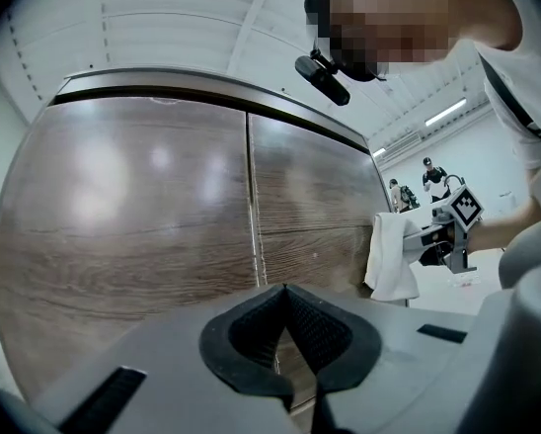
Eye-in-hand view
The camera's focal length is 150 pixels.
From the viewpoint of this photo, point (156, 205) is 13.5 centimetres away.
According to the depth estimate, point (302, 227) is 21.4 centimetres from the camera.
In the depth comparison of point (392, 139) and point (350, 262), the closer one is point (350, 262).
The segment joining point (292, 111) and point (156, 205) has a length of 30.3 centimetres.
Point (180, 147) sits 16.1 centimetres from the camera.
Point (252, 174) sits 20.2 centimetres from the camera.
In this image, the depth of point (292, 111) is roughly 27.4 centimetres.
